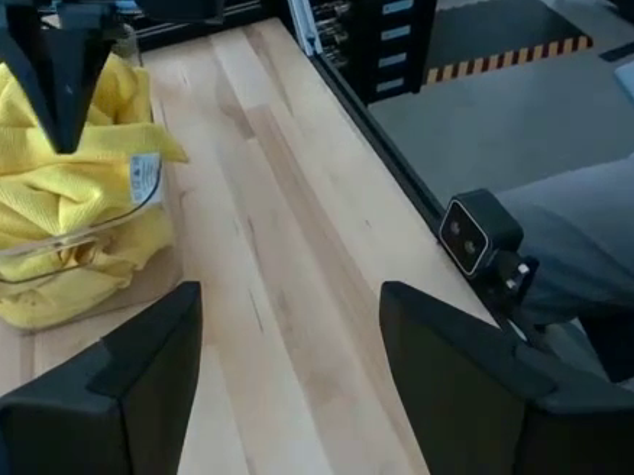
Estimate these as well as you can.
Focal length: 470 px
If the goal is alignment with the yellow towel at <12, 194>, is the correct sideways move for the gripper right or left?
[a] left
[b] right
[a]
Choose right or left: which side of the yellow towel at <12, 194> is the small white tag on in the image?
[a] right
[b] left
[a]
